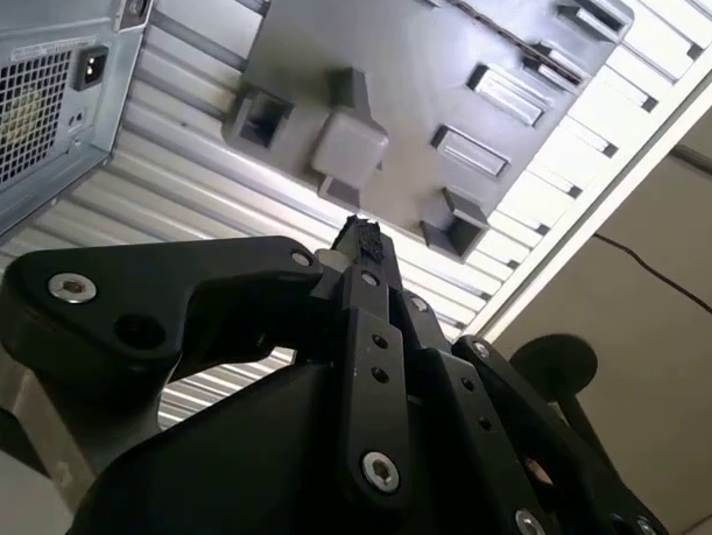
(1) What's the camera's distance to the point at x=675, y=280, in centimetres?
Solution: 141.4 centimetres
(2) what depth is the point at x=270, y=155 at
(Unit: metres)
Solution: 0.345 metres
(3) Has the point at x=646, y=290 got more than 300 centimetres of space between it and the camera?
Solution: no
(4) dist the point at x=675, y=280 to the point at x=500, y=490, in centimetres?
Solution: 165.2 centimetres
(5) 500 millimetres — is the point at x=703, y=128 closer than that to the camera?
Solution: no
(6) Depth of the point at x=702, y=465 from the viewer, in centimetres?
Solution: 199.9 centimetres
